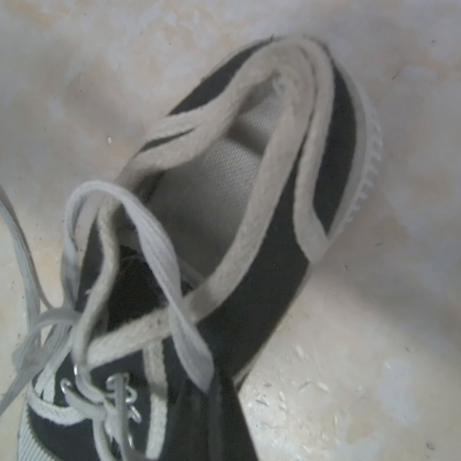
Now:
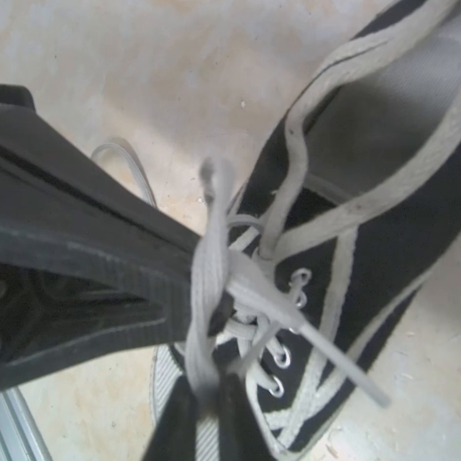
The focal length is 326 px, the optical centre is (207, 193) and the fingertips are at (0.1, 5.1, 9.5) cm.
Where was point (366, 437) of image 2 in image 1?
out of view
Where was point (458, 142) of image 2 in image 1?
[252, 259]
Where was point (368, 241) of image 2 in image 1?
[174, 351]
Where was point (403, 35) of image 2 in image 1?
[204, 128]
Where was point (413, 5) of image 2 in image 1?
[213, 93]
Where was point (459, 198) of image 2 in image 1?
[267, 296]
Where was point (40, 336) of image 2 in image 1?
out of view
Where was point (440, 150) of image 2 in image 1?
[234, 267]
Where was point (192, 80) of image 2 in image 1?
[57, 108]
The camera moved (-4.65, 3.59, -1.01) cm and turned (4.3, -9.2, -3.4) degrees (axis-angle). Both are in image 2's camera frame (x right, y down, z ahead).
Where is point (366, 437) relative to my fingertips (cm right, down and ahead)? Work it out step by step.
In image 1: out of view, so can't triangulate
Estimated depth ≈ 15.4 cm
Right of the camera ≈ 7.5 cm
Down from the camera ≈ 10.8 cm
Offset = (right, down, depth) - fingertips = (7.5, 10.8, 15.4) - (0.1, 5.1, 9.5) = (7.4, 5.7, 5.9) cm
Between the fingers? no
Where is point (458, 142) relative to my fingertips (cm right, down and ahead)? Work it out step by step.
In image 1: (252, 259)
Lens distortion: small
Without the rotation = (252, 259) rotated by (-4.3, 9.2, 3.4) degrees = (303, 292)
Parallax in x = 303 - 458 = -155 px
Pixels from centre = 303 - 207 = 96 px
Depth = (focal length · move right - pixels from centre · move ahead) / parallax = (326 · (-4.65) - 96 · (-1.01)) / (-155) = (-1515.9 - (-96.96)) / (-155) = -1418.94 / (-155) = 9.2 cm
Right of the camera = (x - centre x) · depth / focal length = (458 - 207) · 9.2 / 326 = 7.1 cm
Down from the camera = (y - centre y) · depth / focal length = (142 - 193) · 9.2 / 326 = -1.4 cm
Offset = (right, down, depth) - fingertips = (7.1, -1.4, 9.2) - (0.1, 5.1, 9.5) = (7.0, -6.5, -0.3) cm
Between the fingers? no
